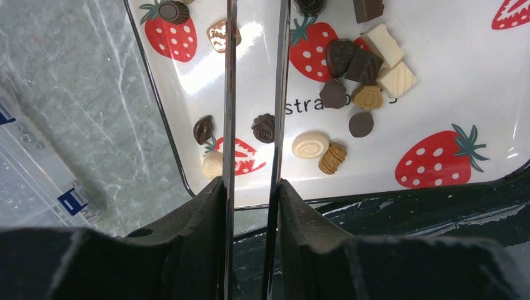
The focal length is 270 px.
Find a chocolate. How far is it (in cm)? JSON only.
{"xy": [264, 122], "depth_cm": 26.5}
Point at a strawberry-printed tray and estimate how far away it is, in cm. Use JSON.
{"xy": [447, 139], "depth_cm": 26.2}
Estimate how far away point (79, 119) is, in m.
0.304
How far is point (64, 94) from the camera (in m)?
0.294
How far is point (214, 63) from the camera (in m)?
0.260
